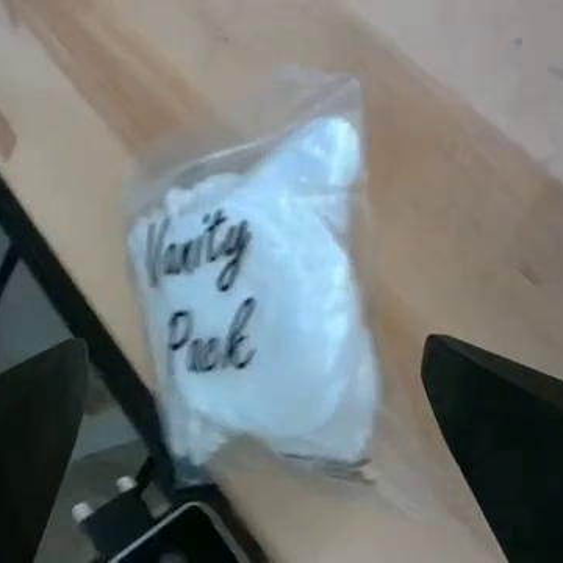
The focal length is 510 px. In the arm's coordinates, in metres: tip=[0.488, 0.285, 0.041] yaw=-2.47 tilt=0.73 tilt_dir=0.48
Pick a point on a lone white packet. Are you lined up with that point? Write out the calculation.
Lone white packet: pixel (261, 344)
Spot straight below the gripper: (300, 349)
Error right in the image ≈ -0.010 m
Error up in the image ≈ -0.001 m
Image right, in the arm's axes = (cos(yaw), sin(yaw)) = (cos(-2.47), sin(-2.47)) = (-0.783, -0.622)
Image up, in the arm's axes = (-sin(yaw), cos(yaw)) = (0.622, -0.783)
Move = error right × image right + error up × image up = -0.010 × (-0.783, -0.622) + (-0.001) × (0.622, -0.783) = (0.007, 0.007) m
New position = tip + move = (0.488, 0.285) + (0.007, 0.007) = (0.495, 0.292) m
Distance to move = √(0.007² + 0.007²) = 0.010 m
Lined up (within 0.02 m)? 0.010 < 0.02, so yes
